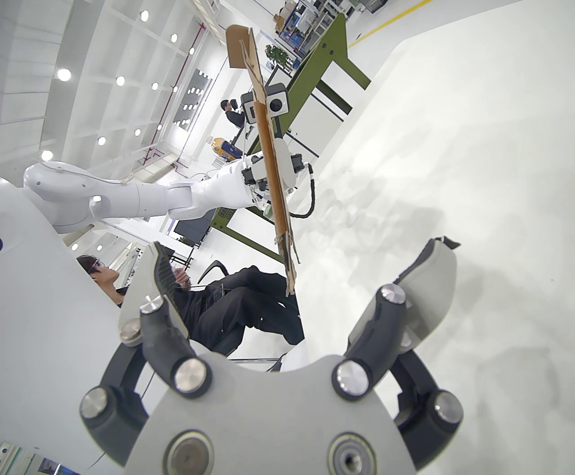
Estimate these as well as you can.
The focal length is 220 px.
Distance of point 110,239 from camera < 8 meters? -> Yes.
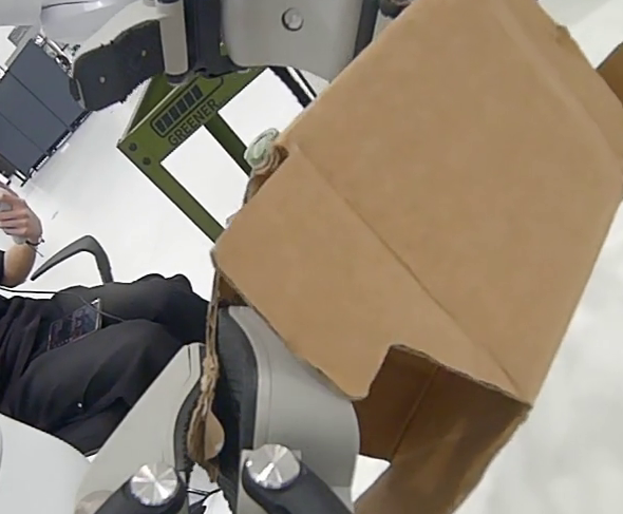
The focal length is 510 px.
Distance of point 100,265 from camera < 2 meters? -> Yes.
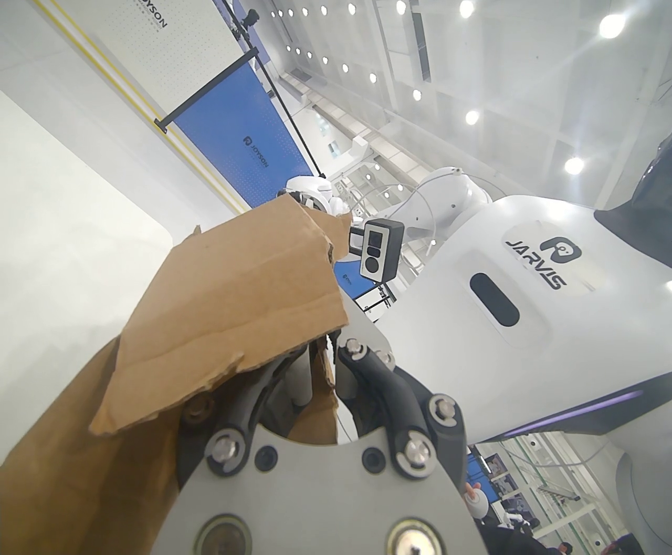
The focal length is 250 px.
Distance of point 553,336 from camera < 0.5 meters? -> Yes.
